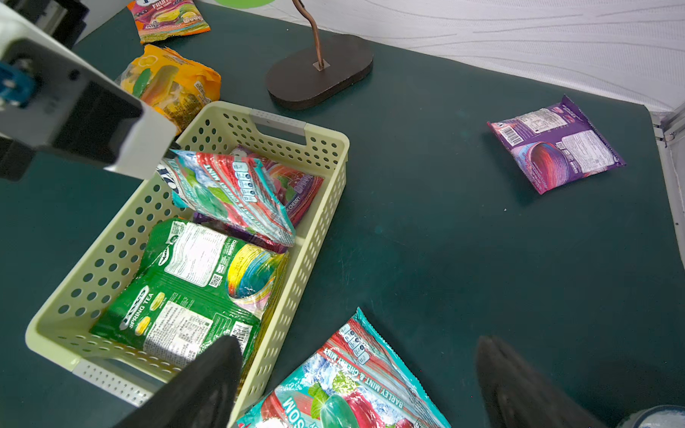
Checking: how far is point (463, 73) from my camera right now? 0.495 m
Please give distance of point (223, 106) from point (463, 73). 0.448 m
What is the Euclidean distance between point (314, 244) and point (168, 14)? 0.643 m
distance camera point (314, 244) 0.311 m
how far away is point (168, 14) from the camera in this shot 0.584 m
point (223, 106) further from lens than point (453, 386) yes
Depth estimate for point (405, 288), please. 0.322 m
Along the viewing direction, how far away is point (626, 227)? 0.344 m
